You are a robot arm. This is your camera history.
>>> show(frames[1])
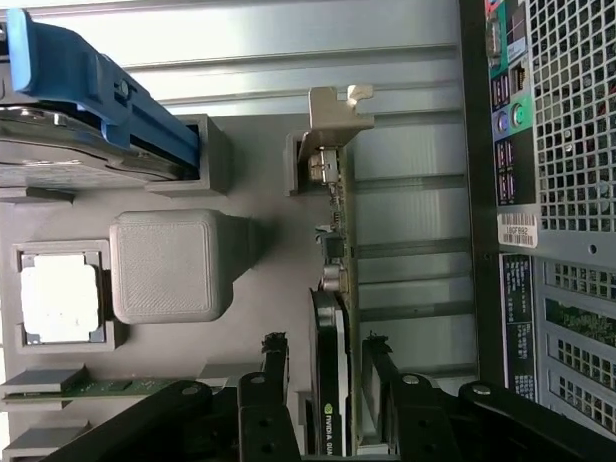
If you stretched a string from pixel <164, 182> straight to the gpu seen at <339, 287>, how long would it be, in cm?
10.2

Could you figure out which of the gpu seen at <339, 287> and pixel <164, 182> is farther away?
pixel <164, 182>

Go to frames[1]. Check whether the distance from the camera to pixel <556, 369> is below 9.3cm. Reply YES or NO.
NO

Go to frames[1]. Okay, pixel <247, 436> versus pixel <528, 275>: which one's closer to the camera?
pixel <247, 436>

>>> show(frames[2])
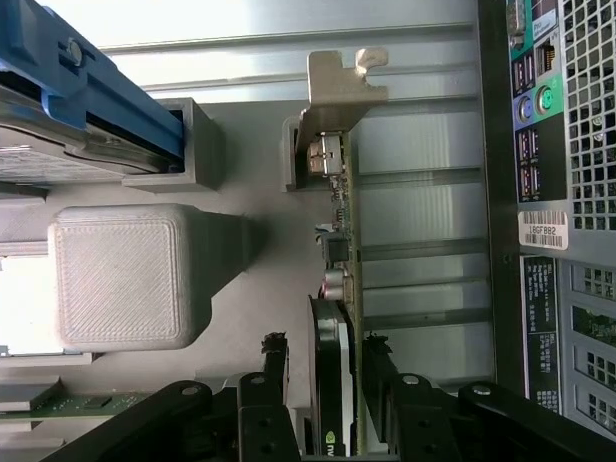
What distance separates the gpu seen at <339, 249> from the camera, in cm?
14.4

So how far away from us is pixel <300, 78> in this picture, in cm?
21.7

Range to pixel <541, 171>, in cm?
18.1

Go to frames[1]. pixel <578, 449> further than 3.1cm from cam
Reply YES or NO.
YES

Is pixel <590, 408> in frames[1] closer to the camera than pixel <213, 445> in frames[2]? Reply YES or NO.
NO

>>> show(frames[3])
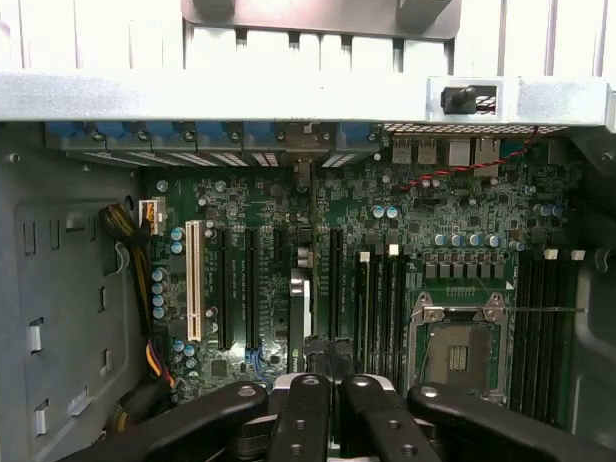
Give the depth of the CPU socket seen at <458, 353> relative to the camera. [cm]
30.1

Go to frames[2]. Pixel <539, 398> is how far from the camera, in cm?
20.7

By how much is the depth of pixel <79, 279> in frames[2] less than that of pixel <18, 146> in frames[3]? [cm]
8.4

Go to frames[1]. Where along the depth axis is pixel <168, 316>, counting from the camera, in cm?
9.8

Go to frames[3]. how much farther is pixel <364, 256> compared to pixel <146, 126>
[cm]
11.1

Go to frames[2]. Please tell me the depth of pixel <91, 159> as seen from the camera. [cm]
13.4

